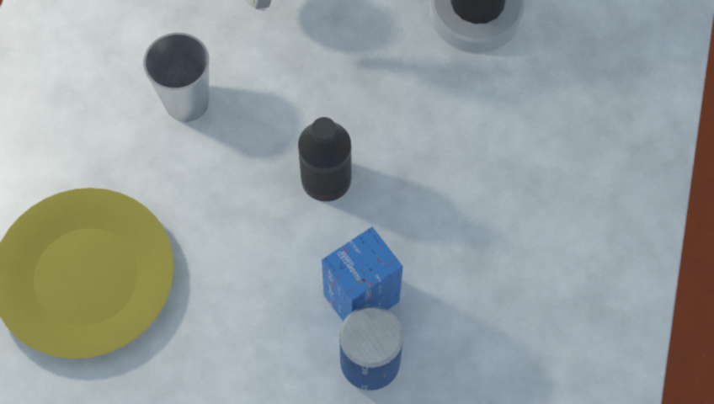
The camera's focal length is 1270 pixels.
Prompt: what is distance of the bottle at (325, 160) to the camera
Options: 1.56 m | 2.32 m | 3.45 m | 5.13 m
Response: 1.56 m

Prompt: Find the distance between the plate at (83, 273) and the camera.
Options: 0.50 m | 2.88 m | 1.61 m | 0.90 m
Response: 1.61 m

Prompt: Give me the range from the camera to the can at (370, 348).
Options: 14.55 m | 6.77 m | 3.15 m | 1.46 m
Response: 1.46 m

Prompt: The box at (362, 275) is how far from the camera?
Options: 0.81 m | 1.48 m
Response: 1.48 m

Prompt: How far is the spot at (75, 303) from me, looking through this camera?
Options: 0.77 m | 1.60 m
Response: 1.60 m

